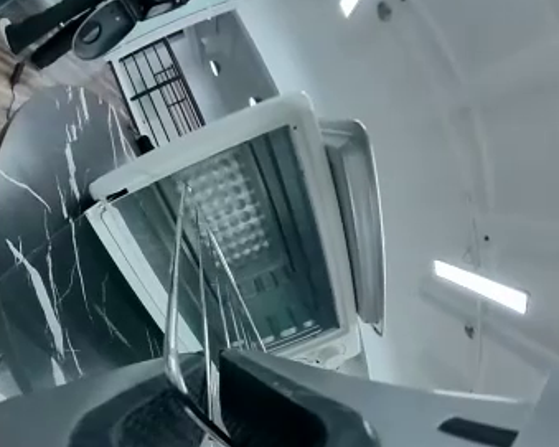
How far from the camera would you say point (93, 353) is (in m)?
0.151

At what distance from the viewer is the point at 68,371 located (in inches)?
4.64

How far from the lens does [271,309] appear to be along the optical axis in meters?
0.461

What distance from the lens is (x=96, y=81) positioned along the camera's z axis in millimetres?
2049

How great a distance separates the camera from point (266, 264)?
0.584 m

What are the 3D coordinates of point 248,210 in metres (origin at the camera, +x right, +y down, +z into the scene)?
(-0.065, -0.028, 0.526)

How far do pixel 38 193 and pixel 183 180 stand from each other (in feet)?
1.045

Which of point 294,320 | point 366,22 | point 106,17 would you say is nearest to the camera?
point 294,320

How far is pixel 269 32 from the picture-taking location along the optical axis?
3.095m

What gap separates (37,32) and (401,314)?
566.1 cm

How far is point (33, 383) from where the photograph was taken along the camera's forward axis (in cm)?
8.7

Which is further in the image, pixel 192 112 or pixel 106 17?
pixel 192 112

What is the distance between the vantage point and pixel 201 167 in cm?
46.6

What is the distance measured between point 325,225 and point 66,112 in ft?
1.211

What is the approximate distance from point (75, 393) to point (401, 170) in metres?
3.968

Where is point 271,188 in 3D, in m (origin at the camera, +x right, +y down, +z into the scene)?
(-0.014, -0.065, 0.466)

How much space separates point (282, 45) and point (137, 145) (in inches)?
139.33

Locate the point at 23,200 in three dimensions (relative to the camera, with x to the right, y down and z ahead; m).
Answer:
(-0.200, -0.021, 0.132)

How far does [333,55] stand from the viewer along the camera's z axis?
3.232 m

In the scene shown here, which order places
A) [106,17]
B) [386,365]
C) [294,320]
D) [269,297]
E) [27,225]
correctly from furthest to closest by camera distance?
[386,365], [106,17], [269,297], [294,320], [27,225]

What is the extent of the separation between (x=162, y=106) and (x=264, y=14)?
203.5 centimetres

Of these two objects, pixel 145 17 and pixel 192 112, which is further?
pixel 192 112

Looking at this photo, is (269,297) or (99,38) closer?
(269,297)
